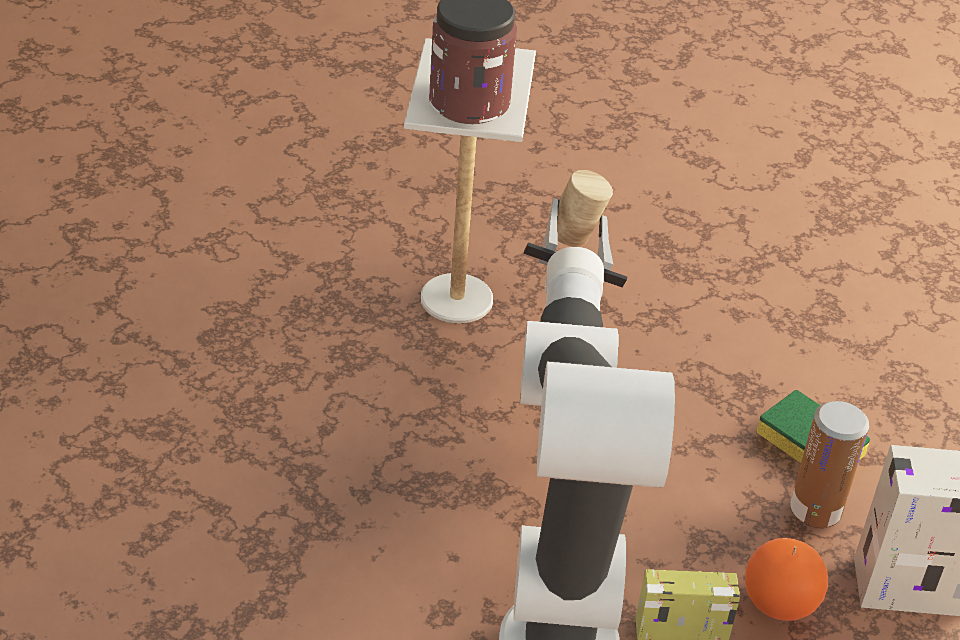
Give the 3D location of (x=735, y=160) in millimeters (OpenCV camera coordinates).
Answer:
(328, -205, 2151)

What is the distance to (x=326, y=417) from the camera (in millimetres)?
1756

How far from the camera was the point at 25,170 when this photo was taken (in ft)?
6.695

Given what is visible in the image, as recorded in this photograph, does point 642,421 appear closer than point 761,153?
Yes

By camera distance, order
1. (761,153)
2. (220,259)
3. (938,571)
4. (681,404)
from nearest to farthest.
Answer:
(938,571)
(681,404)
(220,259)
(761,153)

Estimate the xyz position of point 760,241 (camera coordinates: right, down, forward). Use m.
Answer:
(0.340, -0.095, 2.028)

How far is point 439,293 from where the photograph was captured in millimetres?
1905

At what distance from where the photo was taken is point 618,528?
1.325 m

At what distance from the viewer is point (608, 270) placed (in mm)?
1799

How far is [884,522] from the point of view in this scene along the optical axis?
1546 millimetres

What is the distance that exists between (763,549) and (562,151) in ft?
2.396

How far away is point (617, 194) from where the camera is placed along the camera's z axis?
6.825ft

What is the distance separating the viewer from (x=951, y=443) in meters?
1.786

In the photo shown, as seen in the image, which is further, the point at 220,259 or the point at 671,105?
the point at 671,105

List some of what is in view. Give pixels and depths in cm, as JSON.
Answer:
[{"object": "box", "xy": [687, 605], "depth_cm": 152.5}, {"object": "cylinder", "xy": [581, 207], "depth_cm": 184.0}]

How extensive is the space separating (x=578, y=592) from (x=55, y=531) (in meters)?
0.535

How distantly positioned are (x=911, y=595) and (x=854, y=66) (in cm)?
97.4

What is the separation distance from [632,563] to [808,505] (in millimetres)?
188
